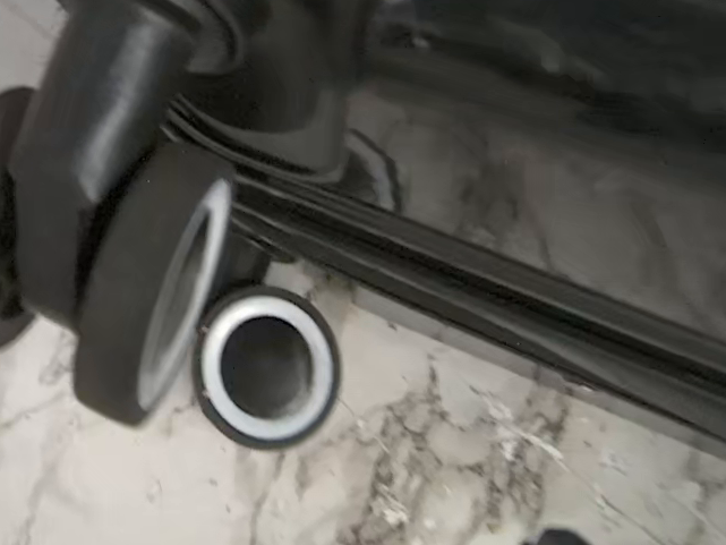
Q: Can you estimate how far pixel column 273, row 290 is from pixel column 220, row 439? (in centimeters) Just the number.
A: 6.1
Q: Which is nearer to the camera, would you say: pixel column 262, row 112 or pixel column 36, row 238?
A: pixel column 36, row 238
Q: From pixel column 578, row 419, how far is pixel column 262, row 112? (in centimeters) Just the number.
A: 21.9
Q: Which one is more in the foreground, pixel column 273, row 290 or pixel column 655, row 348?
A: pixel column 655, row 348
